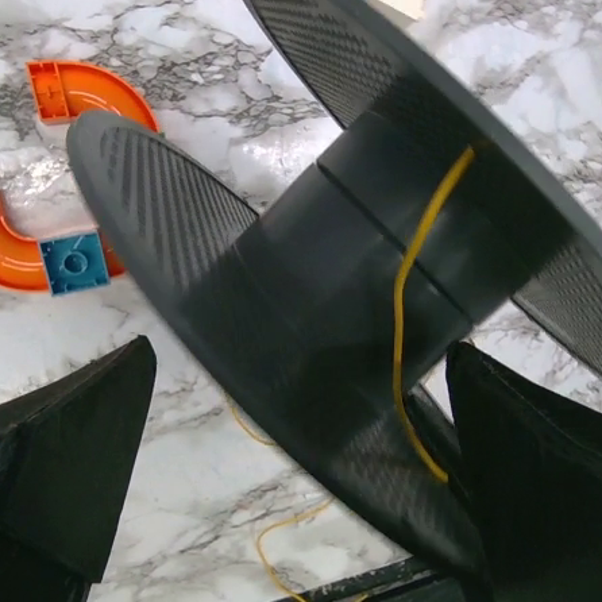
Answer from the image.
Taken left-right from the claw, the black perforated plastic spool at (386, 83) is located 0.8 in to the right.
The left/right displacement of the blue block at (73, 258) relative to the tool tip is 5.3 in to the left.
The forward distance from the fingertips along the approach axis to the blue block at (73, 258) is 4.8 in.
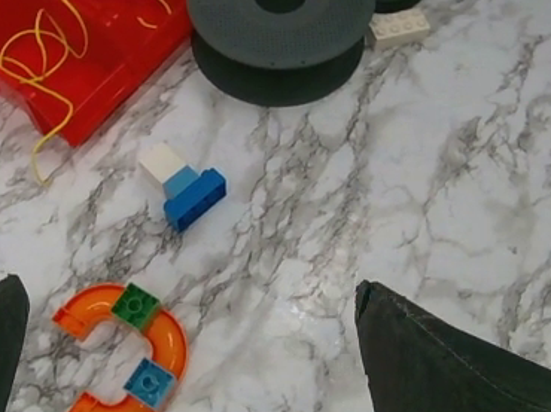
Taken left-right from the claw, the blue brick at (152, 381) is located 1.8 in to the left.
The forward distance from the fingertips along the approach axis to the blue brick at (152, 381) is 5.1 in.
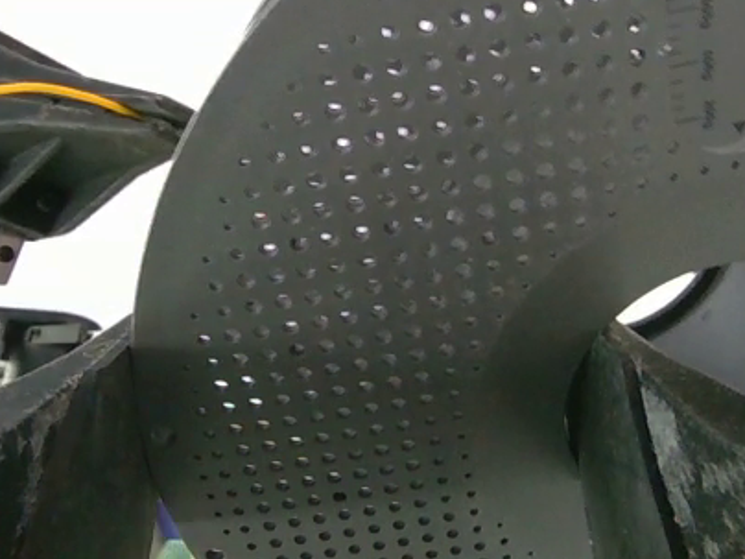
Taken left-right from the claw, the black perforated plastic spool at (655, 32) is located 1.5 in to the right.
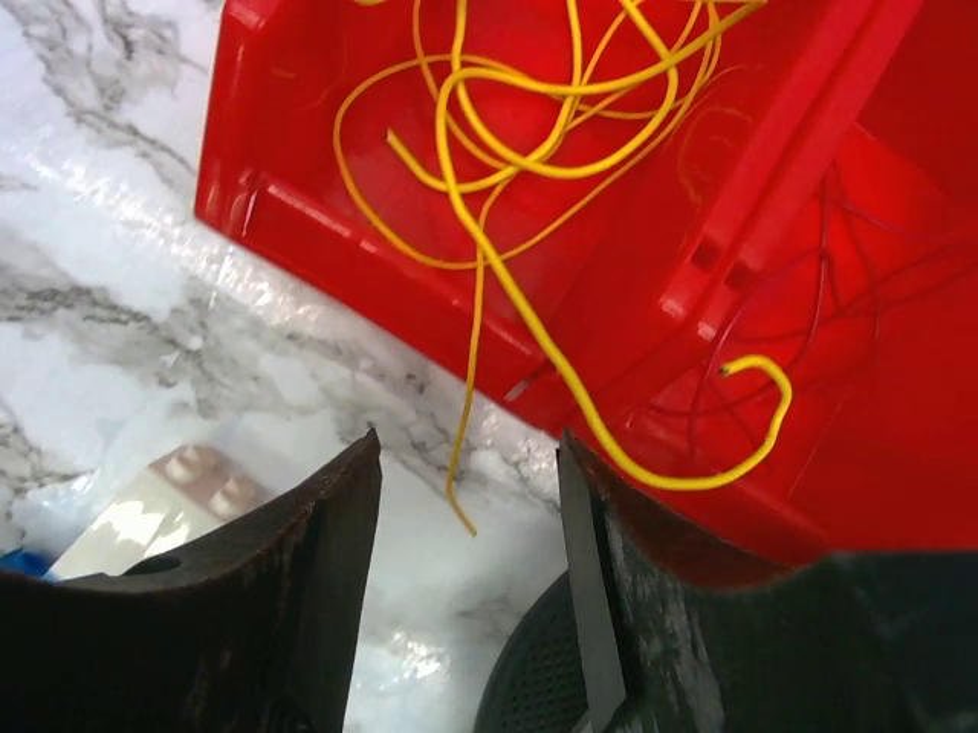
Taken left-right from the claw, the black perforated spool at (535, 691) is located 0.8 in to the right.
